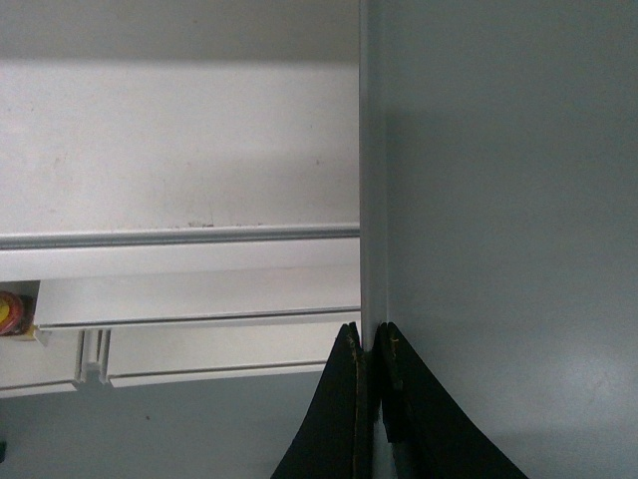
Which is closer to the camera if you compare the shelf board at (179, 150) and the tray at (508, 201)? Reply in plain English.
Comparing how far the shelf board at (179, 150) and the tray at (508, 201) are from the camera, the nearer is the tray.
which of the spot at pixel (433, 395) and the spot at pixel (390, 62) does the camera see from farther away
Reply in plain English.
Between the spot at pixel (433, 395) and the spot at pixel (390, 62), the object deeper in the scene is the spot at pixel (390, 62).
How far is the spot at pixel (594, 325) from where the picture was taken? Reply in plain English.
From where the picture was taken, the spot at pixel (594, 325) is about 110 millimetres away.
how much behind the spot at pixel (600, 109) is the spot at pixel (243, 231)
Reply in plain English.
The additional distance from the camera to the spot at pixel (243, 231), beyond the spot at pixel (600, 109), is 124 millimetres.
